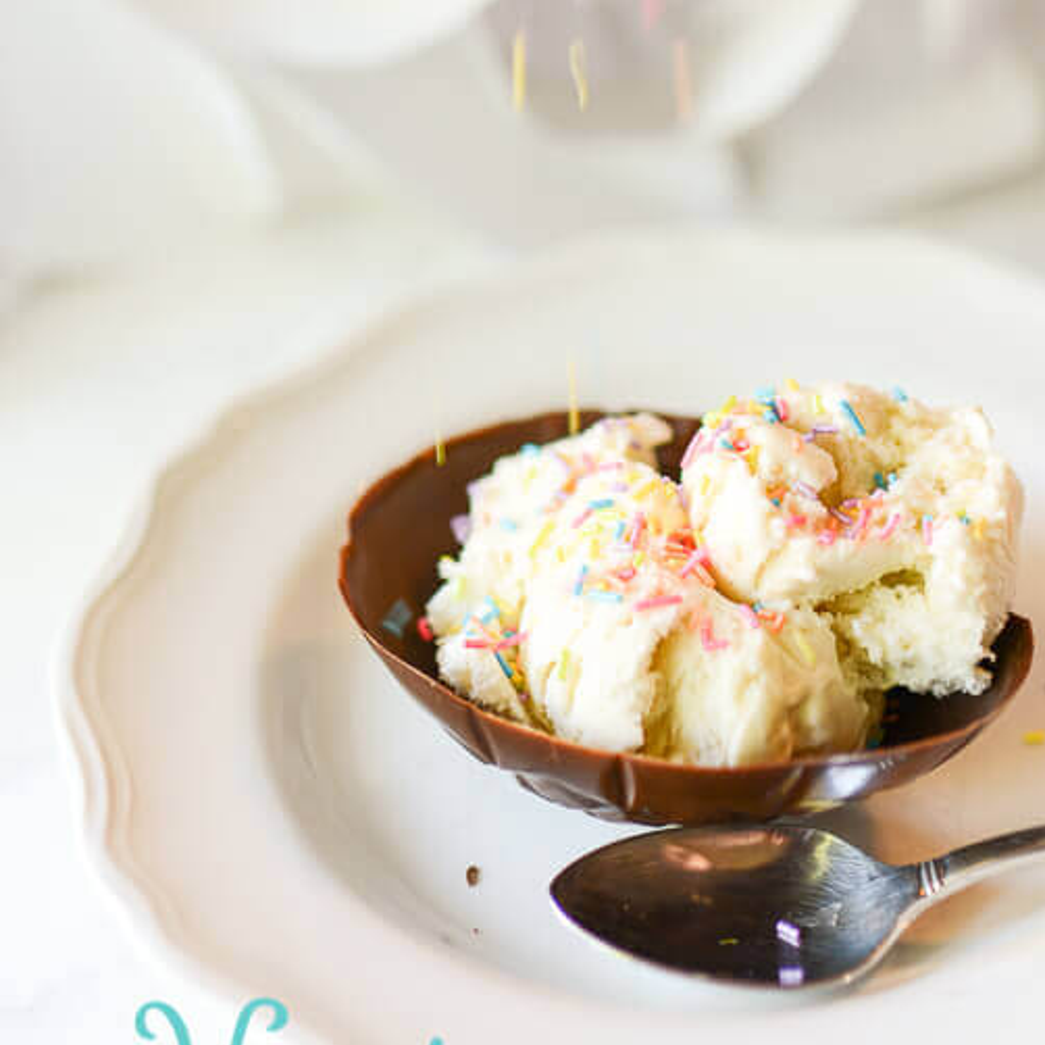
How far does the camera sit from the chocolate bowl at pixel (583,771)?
around 41.4 cm
